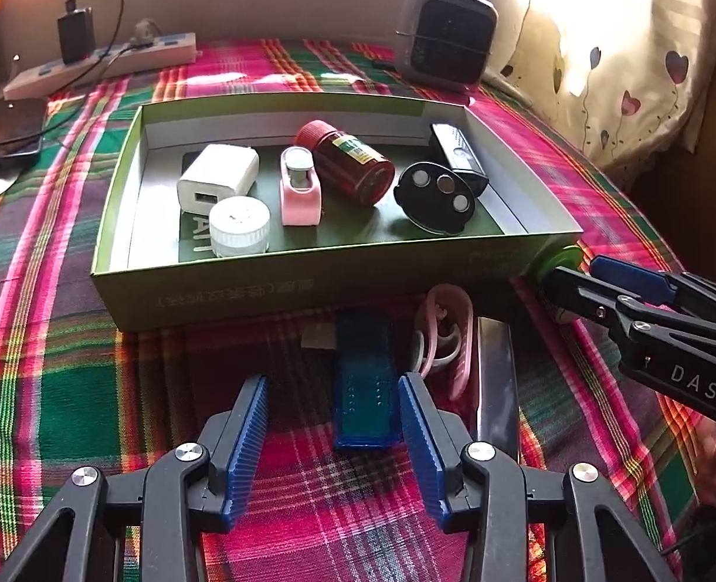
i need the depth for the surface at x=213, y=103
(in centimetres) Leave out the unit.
19.4
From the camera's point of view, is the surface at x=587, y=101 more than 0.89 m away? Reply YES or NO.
NO
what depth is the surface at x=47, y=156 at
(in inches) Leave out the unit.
7.2
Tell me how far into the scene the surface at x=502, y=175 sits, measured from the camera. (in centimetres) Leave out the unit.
23.6
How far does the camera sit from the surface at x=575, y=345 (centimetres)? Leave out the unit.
17.3
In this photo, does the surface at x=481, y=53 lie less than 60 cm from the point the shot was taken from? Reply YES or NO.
YES
